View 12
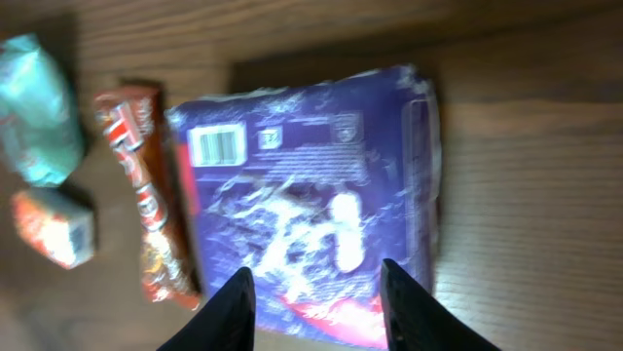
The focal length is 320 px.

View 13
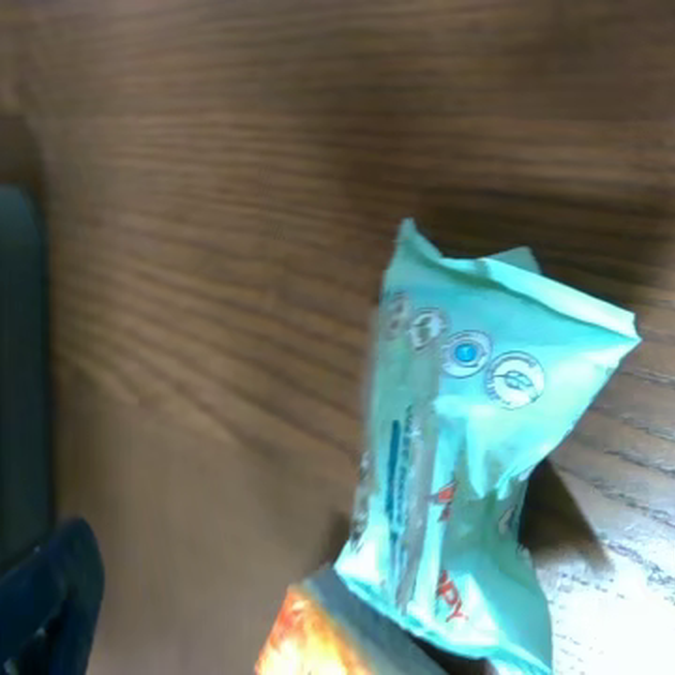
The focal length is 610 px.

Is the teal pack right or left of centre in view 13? right
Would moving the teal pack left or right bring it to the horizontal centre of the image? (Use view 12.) right
